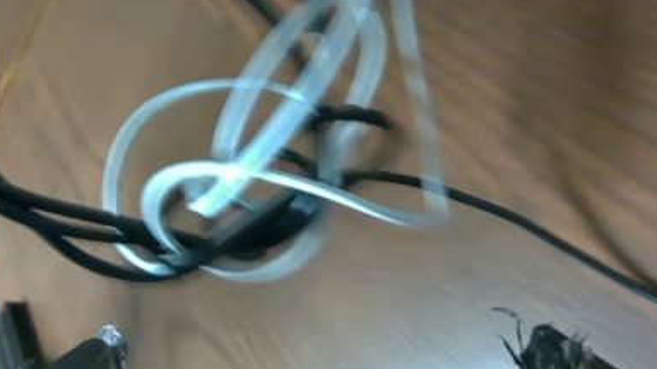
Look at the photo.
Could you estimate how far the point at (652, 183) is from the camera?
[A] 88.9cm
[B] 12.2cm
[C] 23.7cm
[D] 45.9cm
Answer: C
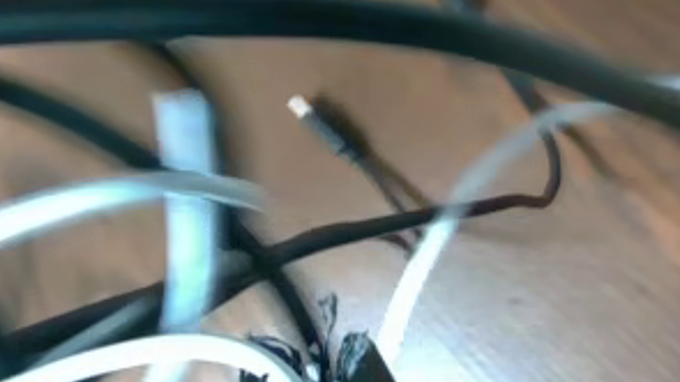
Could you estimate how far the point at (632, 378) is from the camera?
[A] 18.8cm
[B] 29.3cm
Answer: B
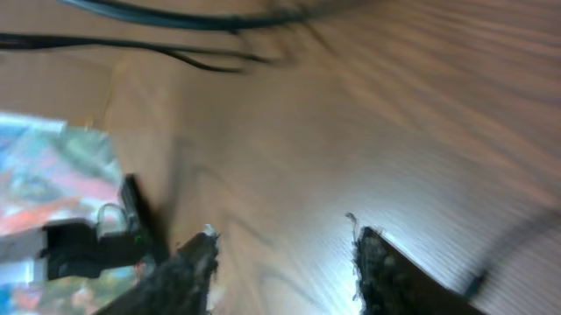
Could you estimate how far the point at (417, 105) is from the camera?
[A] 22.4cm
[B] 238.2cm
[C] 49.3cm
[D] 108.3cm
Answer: A
